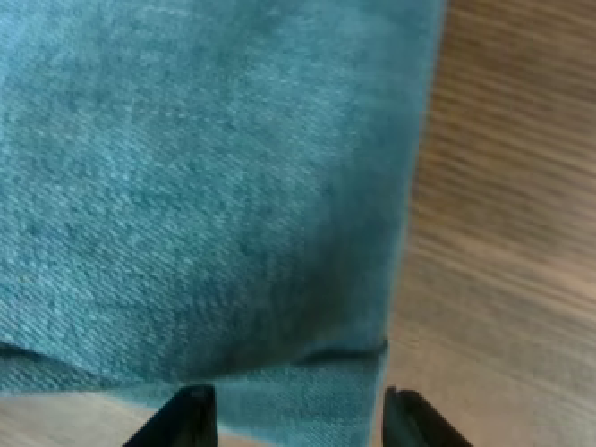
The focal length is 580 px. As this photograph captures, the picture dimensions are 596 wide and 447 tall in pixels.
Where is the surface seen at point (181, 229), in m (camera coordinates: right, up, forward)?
(-0.027, -0.001, 0.137)

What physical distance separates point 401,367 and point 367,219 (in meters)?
0.051

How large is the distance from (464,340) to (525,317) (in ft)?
0.057

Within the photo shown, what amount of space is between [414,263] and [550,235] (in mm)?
35

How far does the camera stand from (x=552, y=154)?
0.458 feet

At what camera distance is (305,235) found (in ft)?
0.450

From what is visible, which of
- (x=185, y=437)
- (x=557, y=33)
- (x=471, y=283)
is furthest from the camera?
(x=471, y=283)

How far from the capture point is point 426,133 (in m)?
0.147

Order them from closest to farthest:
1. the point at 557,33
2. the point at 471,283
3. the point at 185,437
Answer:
the point at 185,437, the point at 557,33, the point at 471,283

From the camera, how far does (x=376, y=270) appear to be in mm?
147

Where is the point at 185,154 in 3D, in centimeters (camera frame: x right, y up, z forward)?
(-2.7, 1.6, 13.7)

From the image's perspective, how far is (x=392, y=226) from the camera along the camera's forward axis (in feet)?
0.486

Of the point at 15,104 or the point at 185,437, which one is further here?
the point at 15,104

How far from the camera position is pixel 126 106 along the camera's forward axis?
139mm

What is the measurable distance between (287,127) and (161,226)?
3.8 cm

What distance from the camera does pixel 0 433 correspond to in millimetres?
228

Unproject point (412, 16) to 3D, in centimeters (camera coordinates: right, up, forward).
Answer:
(2.7, 4.9, 13.5)

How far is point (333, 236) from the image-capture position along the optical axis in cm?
14.0

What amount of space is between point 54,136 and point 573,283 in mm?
135

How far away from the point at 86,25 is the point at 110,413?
0.135 meters

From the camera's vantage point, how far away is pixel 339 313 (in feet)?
0.474

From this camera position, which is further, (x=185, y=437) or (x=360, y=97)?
(x=360, y=97)

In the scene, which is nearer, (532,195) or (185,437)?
(185,437)
